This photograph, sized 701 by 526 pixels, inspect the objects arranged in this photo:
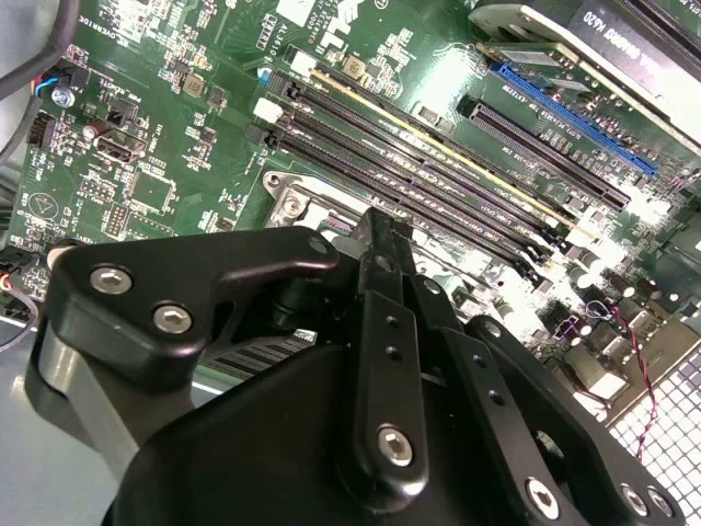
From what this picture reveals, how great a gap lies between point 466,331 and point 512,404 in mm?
36

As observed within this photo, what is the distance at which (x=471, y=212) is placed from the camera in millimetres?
201

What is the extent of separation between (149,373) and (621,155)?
0.655ft

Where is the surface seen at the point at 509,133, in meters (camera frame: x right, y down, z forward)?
(0.067, -0.053, 0.180)

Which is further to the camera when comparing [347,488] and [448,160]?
[448,160]

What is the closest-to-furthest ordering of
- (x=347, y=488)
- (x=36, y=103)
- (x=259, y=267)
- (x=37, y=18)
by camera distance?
(x=347, y=488)
(x=259, y=267)
(x=36, y=103)
(x=37, y=18)

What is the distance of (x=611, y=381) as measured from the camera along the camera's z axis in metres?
0.224

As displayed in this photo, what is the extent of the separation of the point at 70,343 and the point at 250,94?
13.3 centimetres

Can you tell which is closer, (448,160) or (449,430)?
(449,430)

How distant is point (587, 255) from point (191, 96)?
0.200m

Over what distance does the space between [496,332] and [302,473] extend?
7.5 centimetres

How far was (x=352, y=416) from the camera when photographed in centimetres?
6.7

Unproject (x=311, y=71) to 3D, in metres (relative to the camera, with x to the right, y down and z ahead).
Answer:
(-0.014, -0.069, 0.157)

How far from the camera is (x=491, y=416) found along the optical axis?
0.077 meters

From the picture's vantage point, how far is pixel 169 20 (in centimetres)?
16.1

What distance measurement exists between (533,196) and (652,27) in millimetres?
76

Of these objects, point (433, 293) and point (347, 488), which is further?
point (433, 293)

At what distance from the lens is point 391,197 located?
196 mm

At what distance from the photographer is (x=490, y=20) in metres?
0.133

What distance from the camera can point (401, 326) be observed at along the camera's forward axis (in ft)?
0.304

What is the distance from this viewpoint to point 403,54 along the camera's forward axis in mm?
171

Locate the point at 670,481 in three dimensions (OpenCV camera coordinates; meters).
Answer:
(0.146, 0.100, 0.194)

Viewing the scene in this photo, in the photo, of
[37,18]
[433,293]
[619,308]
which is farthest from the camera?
[619,308]
